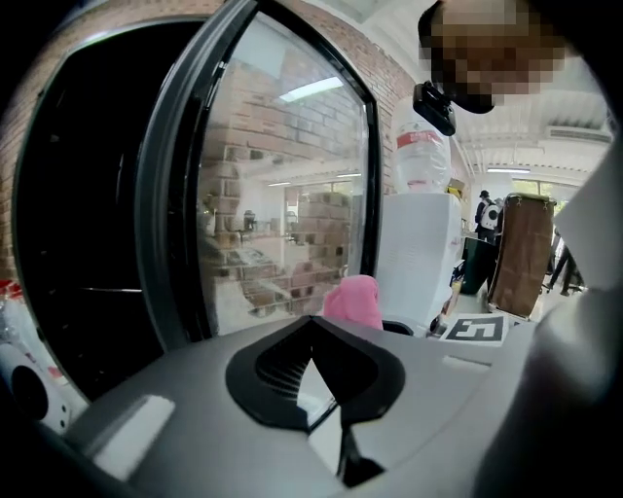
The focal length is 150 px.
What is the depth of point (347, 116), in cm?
23.1
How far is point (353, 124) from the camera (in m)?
0.25
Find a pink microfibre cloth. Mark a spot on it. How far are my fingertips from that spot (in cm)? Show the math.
Where the fingertips would meet: at (321, 313), depth ≈ 11.0 cm
Pink microfibre cloth: at (353, 302), depth ≈ 18.2 cm
Forward = object depth - fingertip depth = 18.2 - 11.0 = 7.2 cm
Right of the fingertips ≈ 4.8 cm
Down from the fingertips ≈ 2.1 cm
Distance = √(forward² + right² + down²) = √(7.2² + 4.8² + 2.1²) = 8.9 cm
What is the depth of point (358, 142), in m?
0.26
